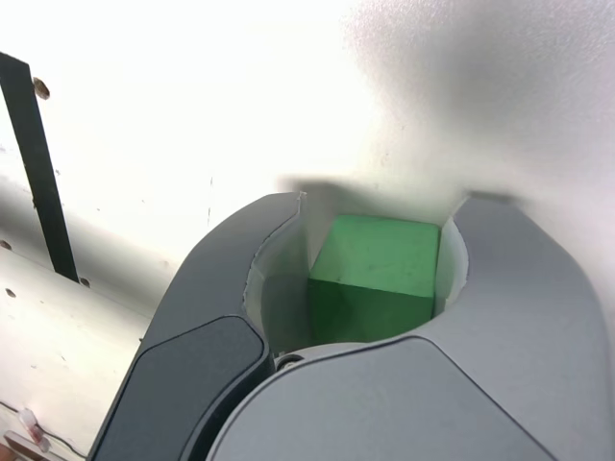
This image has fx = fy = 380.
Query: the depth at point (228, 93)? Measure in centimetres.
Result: 13.9 centimetres.
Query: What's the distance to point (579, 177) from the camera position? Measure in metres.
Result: 0.117 metres.
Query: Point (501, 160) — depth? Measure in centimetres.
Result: 12.2 centimetres.
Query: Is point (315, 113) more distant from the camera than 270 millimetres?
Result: Nope.
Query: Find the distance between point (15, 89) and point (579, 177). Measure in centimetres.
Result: 23.3 centimetres.
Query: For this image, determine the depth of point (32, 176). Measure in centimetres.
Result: 20.6 centimetres.
